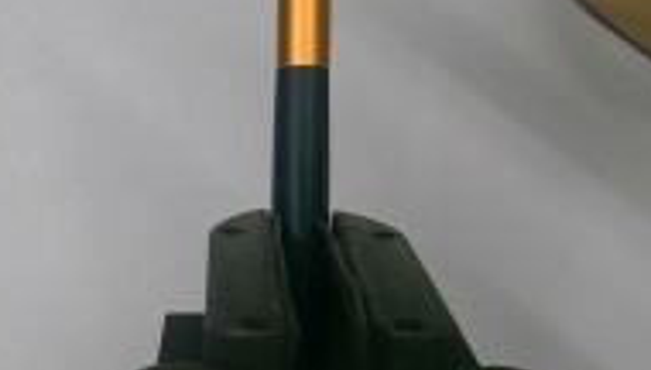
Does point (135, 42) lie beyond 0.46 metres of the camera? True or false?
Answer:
false
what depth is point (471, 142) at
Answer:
0.181 metres
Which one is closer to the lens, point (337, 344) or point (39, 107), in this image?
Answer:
point (337, 344)
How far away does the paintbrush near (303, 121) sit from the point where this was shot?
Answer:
0.089 metres
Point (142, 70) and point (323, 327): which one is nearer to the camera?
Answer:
point (323, 327)
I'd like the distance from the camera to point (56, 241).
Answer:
0.174 metres
